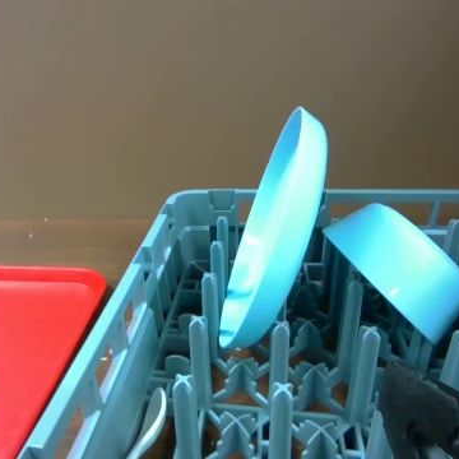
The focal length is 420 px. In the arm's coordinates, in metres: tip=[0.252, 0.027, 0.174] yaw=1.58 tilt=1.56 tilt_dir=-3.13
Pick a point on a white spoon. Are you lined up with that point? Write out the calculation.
White spoon: pixel (153, 421)
Spot straight below the gripper: below the image
Offset right in the image ~ -0.032 m
Offset up in the image ~ 0.127 m
Image right, in the arm's axes = (cos(yaw), sin(yaw)) = (cos(1.58), sin(1.58)) = (-0.009, 1.000)
Image up, in the arm's axes = (-sin(yaw), cos(yaw)) = (-1.000, -0.009)
Move = offset right * image right + offset up * image up = -0.032 * (-0.009, 1.000) + 0.127 * (-1.000, -0.009) = (-0.127, -0.033) m
Goal = tip + move = (0.252, 0.027) + (-0.127, -0.033) = (0.125, -0.006) m
Length of the move = sqrt((-0.127)**2 + (-0.033)**2) = 0.131 m
Lined up (within 0.02 m)? 0.131 >= 0.02, so no
